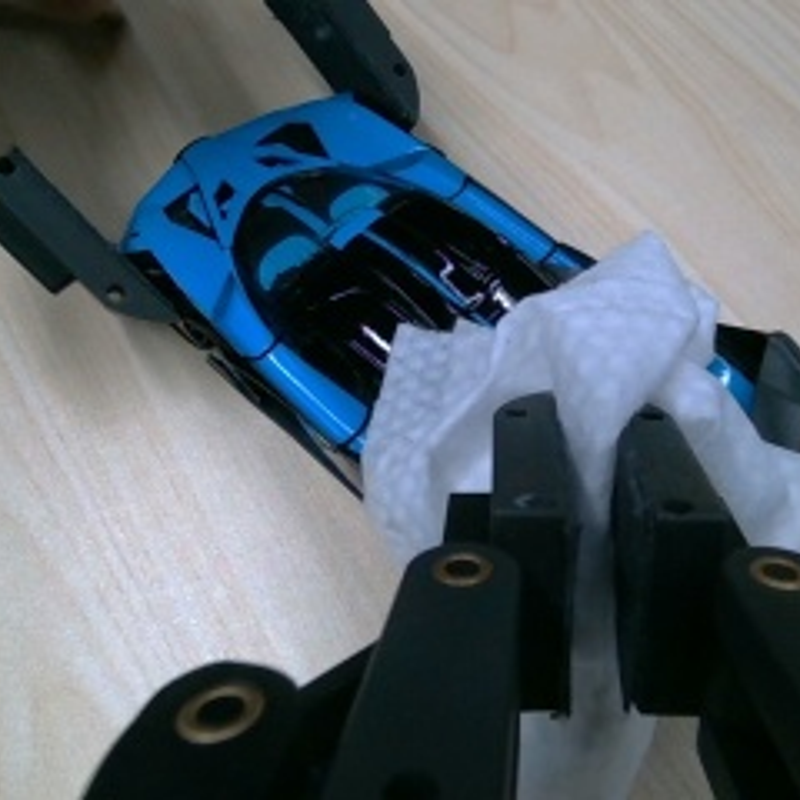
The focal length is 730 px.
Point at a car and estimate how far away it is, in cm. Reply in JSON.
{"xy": [318, 235], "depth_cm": 14.7}
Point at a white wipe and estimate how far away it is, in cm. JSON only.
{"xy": [601, 341], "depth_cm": 9.0}
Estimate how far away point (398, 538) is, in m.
0.105
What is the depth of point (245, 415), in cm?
15.6
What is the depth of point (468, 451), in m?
0.100
